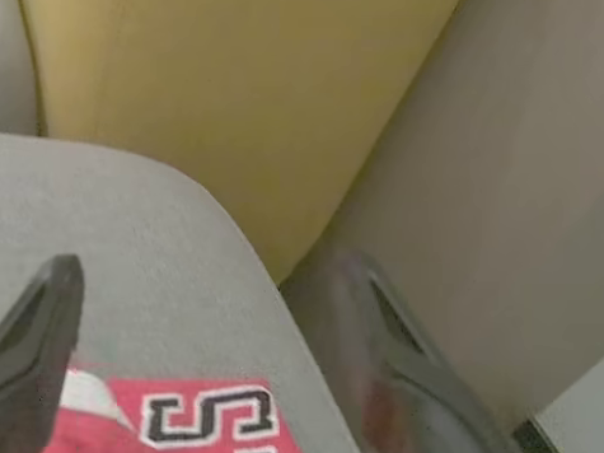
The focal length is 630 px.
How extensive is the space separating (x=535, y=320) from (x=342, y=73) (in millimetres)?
280

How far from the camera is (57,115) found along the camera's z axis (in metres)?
0.507

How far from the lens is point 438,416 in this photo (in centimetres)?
7.7

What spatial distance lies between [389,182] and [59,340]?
0.583m

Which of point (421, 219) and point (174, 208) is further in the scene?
point (421, 219)

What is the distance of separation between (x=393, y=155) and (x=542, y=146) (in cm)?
16.0

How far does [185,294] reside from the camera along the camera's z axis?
1.052 ft

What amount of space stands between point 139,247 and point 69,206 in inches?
1.82

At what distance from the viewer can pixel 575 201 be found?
0.501m

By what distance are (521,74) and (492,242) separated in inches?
5.45

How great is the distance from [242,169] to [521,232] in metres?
0.235

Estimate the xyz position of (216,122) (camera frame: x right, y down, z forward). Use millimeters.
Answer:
(-70, -85, 508)

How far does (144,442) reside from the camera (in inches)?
9.08

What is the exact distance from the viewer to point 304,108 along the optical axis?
1.773 feet

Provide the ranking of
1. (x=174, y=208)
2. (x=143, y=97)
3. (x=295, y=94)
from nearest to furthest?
1. (x=174, y=208)
2. (x=143, y=97)
3. (x=295, y=94)

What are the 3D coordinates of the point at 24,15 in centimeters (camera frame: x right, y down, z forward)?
(-26.6, -20.4, 56.9)

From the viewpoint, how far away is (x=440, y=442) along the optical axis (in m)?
0.074

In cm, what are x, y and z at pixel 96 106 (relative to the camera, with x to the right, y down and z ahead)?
(-16.4, -9.6, 48.1)

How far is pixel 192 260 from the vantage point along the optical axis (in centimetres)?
34.9

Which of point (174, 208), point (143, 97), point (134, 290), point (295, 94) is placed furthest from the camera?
point (295, 94)

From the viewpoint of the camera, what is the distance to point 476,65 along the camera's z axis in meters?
0.565

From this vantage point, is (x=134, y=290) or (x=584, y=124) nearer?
(x=134, y=290)

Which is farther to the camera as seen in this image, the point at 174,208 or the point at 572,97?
the point at 572,97
